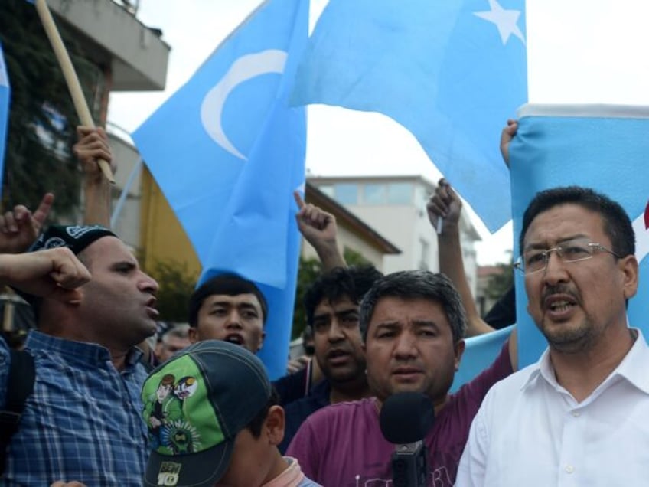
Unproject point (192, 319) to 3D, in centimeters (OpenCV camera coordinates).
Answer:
(-61, 35, 493)

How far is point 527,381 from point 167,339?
4013mm

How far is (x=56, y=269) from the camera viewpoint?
10.1 ft

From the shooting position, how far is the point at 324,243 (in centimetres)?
484

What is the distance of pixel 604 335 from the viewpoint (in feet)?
9.41

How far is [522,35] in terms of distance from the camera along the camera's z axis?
4566 millimetres

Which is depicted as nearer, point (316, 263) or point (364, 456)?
point (364, 456)

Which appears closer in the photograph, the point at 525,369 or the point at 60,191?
the point at 525,369

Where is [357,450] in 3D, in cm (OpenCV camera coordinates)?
(10, 63, 327)

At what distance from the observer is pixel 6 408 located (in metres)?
3.10

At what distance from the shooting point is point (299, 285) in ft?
92.8

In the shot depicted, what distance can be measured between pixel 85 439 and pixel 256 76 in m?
2.72

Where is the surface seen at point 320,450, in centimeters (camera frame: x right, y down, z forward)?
(-1, 64, 332)

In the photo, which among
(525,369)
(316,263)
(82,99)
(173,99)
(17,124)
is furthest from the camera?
(316,263)

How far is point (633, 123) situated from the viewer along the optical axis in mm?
3490

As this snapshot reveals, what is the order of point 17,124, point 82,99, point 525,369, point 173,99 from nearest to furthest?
point 525,369 < point 82,99 < point 173,99 < point 17,124

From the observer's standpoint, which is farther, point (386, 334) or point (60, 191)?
point (60, 191)

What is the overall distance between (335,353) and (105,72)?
13.9m

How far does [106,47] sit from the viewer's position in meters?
16.4

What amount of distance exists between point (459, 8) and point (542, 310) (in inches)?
84.0

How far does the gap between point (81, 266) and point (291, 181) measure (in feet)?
7.74

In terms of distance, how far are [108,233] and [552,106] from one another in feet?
5.27

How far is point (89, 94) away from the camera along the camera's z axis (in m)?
11.1
